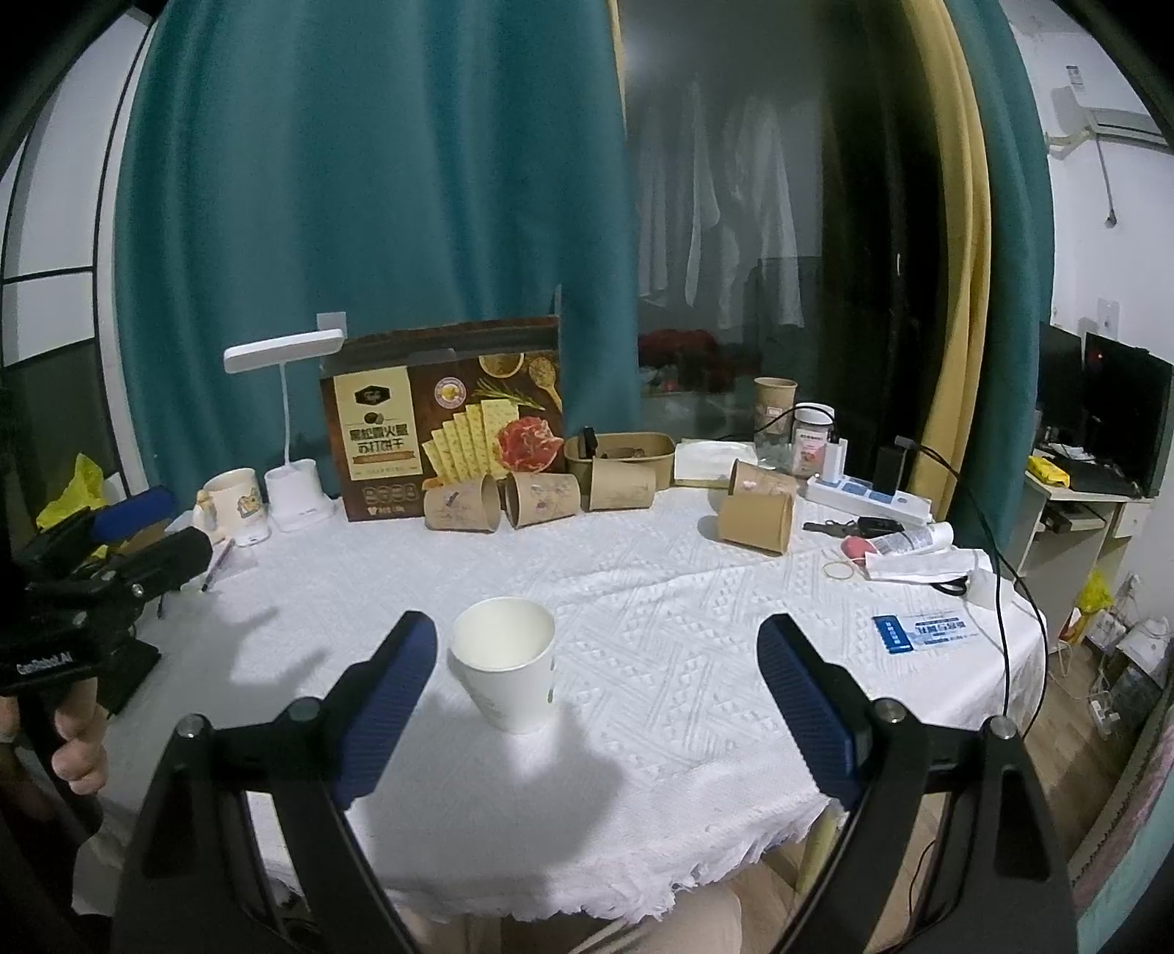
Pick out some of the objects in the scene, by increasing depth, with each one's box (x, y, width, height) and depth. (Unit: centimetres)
- white paper cup: [451, 597, 104, 138]; 30.8 cm
- blue packet: [873, 613, 107, 42]; 34.6 cm
- white tube: [868, 522, 85, 34]; 44.4 cm
- brown paper cup: [718, 494, 76, 59]; 48.5 cm
- white mug: [192, 467, 79, 79]; 52.2 cm
- brown paper cup: [423, 475, 78, 57]; 54.5 cm
- brown paper cup: [729, 460, 70, 36]; 55.2 cm
- brown paper cup: [504, 473, 77, 55]; 56.0 cm
- brown cracker box: [321, 316, 243, 204]; 56.0 cm
- white power strip: [804, 477, 129, 50]; 56.0 cm
- brown paper cup: [589, 459, 68, 52]; 59.2 cm
- white desk lamp: [223, 328, 123, 203]; 59.7 cm
- white plastic jar: [790, 402, 45, 76]; 64.5 cm
- brown paper cup: [754, 377, 44, 59]; 69.4 cm
- brown basket: [564, 432, 111, 63]; 72.4 cm

